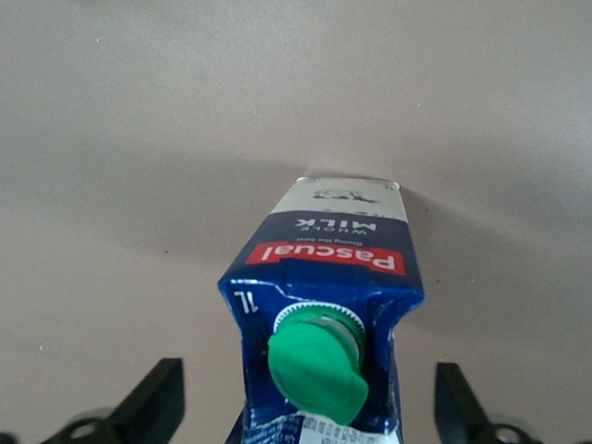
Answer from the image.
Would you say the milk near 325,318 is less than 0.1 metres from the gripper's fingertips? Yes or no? Yes.
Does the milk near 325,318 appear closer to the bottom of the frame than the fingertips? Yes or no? No.
